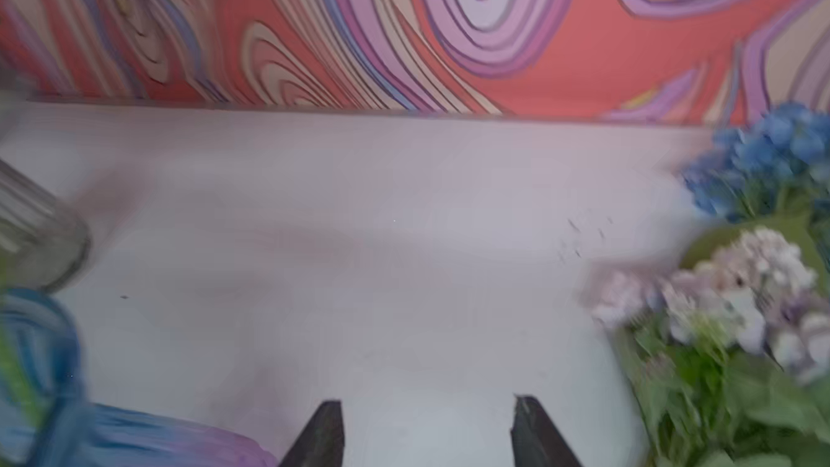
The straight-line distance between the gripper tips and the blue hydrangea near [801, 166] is 16.0 inches.
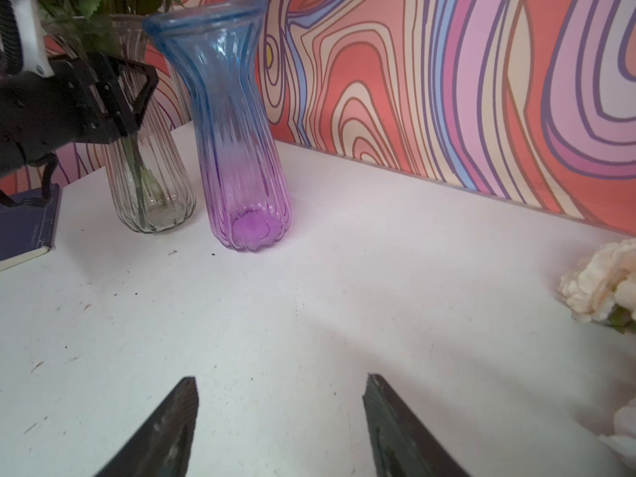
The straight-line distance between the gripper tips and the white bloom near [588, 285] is 11.0 inches.
